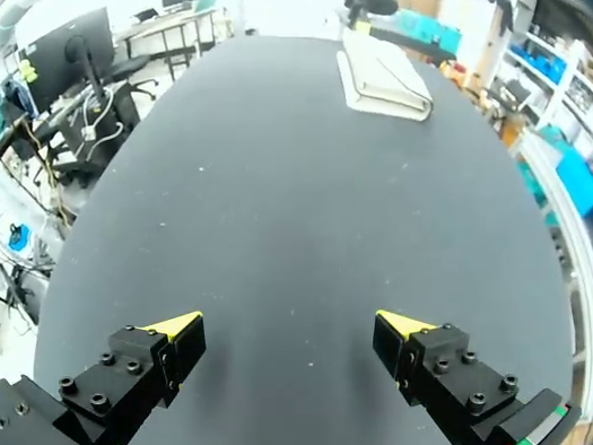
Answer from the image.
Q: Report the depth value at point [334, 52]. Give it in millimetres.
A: Point [334, 52] sits about 492 mm away.
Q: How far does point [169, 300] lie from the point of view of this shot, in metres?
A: Maybe 0.158 m.
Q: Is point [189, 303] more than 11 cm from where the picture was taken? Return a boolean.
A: true
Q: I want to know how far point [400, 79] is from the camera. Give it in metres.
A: The camera is 0.305 m from point [400, 79].
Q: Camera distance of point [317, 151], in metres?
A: Around 0.259 m.
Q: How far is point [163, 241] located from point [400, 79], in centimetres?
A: 39.1 cm
